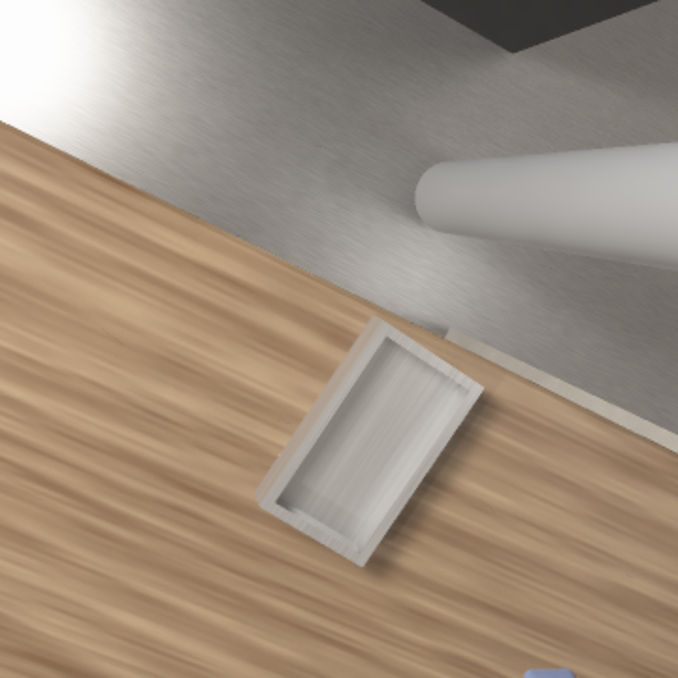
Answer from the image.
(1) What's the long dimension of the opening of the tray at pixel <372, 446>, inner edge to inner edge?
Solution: about 75 millimeters
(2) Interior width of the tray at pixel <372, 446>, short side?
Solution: about 40 millimeters
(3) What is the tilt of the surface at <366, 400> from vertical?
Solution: about 90°
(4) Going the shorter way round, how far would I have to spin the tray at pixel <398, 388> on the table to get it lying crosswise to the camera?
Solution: about 56°
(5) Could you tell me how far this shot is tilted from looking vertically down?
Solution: about 15°
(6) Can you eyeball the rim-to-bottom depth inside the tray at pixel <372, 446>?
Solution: about 11 millimeters
